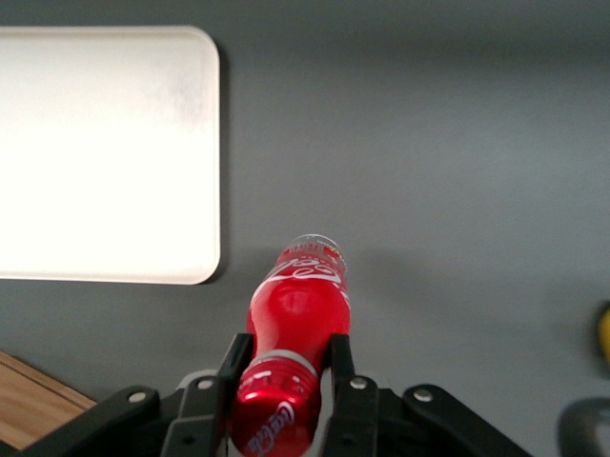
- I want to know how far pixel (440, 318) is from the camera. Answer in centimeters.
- About 40.0 cm
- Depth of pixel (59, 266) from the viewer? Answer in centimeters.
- About 41.2 cm
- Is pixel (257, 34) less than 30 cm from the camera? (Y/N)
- N
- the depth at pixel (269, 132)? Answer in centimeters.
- About 38.9 cm
